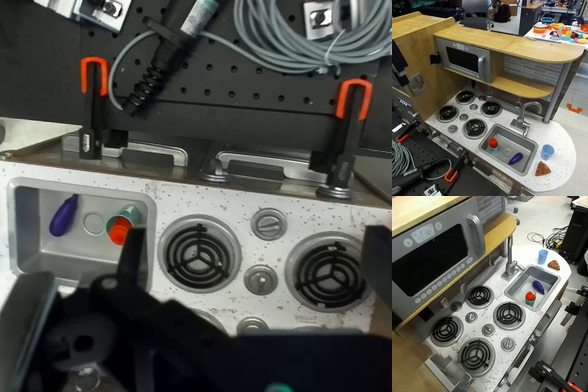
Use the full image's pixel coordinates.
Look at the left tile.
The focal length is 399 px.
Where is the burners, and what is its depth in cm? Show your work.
Location: (199, 256)
Opposite edges: (159, 254), (239, 254)
Apparent span = 239 − 159 = 80 px
Actual span ≈ 12.5 cm
Distance = focal length × actual span ÷ apparent span = 399 × 12.5 ÷ 80 = 62.3 cm
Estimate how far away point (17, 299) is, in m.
0.102
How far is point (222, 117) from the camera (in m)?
0.437
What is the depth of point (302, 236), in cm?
60.2
